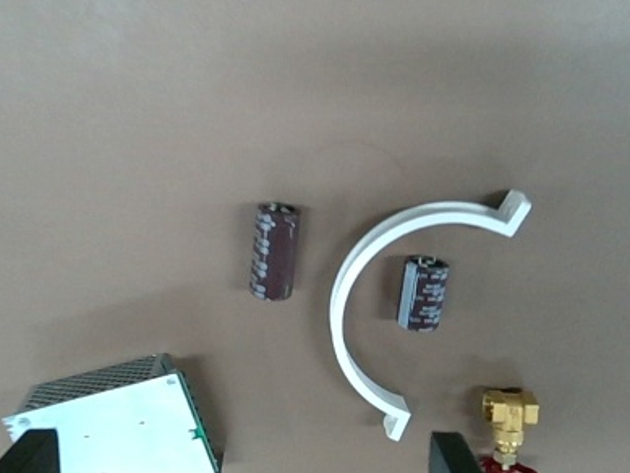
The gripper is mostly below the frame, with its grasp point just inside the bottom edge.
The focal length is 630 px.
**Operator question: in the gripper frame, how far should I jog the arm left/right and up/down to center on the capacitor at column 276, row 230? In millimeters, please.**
5 millimeters to the right, 39 millimeters up.

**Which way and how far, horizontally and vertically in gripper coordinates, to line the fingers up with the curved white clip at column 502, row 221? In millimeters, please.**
156 millimeters to the right, 45 millimeters up.

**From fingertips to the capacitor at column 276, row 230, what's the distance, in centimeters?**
25.7 centimeters.

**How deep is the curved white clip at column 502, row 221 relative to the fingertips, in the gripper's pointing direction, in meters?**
0.259 meters.

